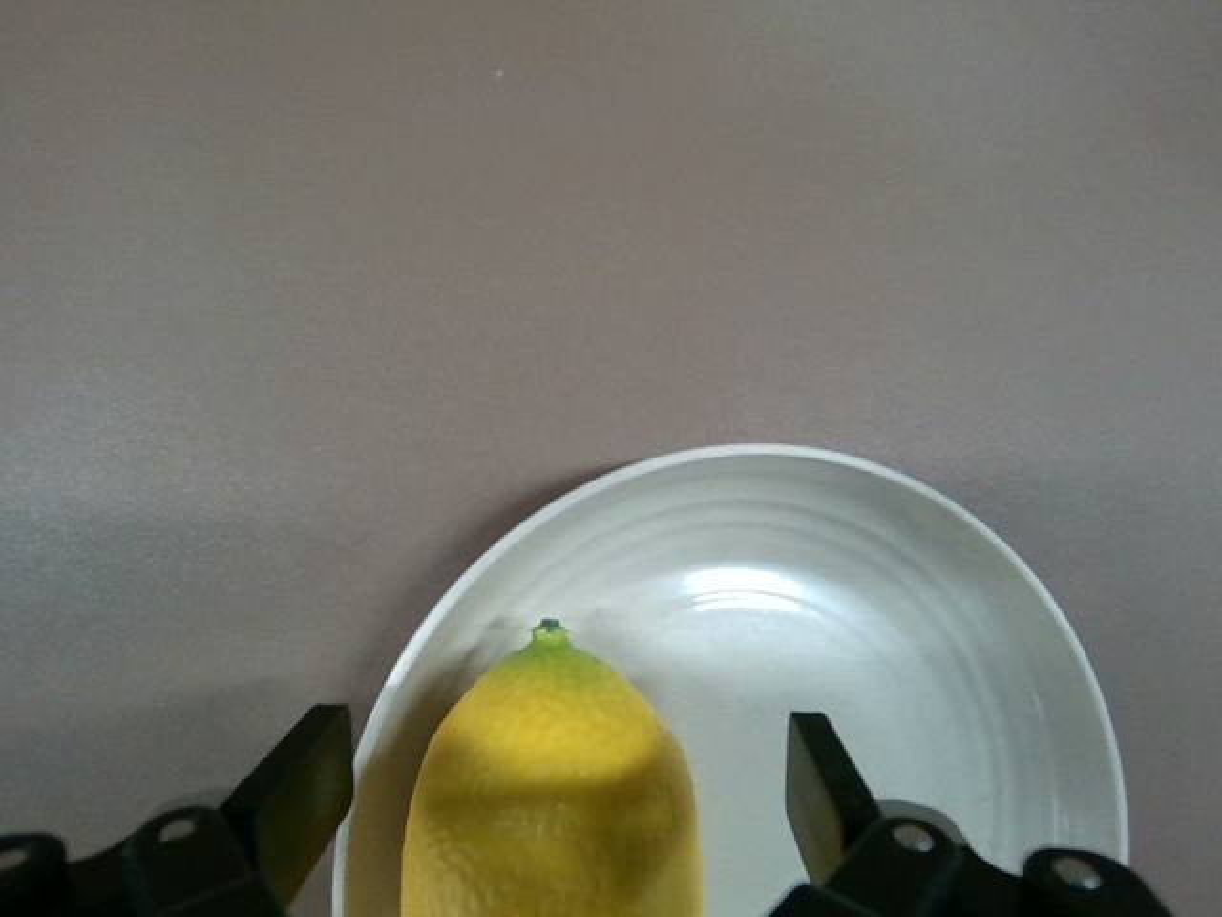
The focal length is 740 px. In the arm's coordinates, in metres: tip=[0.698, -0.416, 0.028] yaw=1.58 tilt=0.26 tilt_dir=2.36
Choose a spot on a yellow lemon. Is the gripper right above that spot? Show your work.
Yellow lemon: pixel (554, 801)
Going straight down, the gripper lands at: (570, 746)
Error right in the picture ≈ -0.006 m
Error up in the picture ≈ -0.001 m
Picture right, in the arm's axes = (cos(yaw), sin(yaw)) = (cos(1.58), sin(1.58)) = (-0.009, 1.000)
Picture up, in the arm's axes = (-sin(yaw), cos(yaw)) = (-1.000, -0.009)
Move = error right × picture right + error up × picture up = -0.006 × (-0.009, 1.000) + (-0.001) × (-1.000, -0.009) = (0.001, -0.006) m
Target = tip + move = (0.698, -0.416) + (0.001, -0.006) = (0.699, -0.422) m
Length of the move = √(0.001² + (-0.006)²) = 0.006 m
Lined up (within 0.02 m)? 0.006 < 0.02, so yes
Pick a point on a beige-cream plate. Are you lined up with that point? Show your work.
Beige-cream plate: pixel (881, 612)
Going straight down, the gripper lands at: (570, 746)
Error right in the picture ≈ 0.087 m
Error up in the picture ≈ 0.025 m
Picture right, in the arm's axes = (cos(yaw), sin(yaw)) = (cos(1.58), sin(1.58)) = (-0.009, 1.000)
Picture up, in the arm's axes = (-sin(yaw), cos(yaw)) = (-1.000, -0.009)
Move = error right × picture right + error up × picture up = 0.087 × (-0.009, 1.000) + 0.025 × (-1.000, -0.009) = (-0.026, 0.087) m
Target = tip + move = (0.698, -0.416) + (-0.026, 0.087) = (0.672, -0.329) m
Length of the move = √((-0.026)² + 0.087²) = 0.091 m
Lined up (within 0.02 m)? 0.091 ≥ 0.02, so no
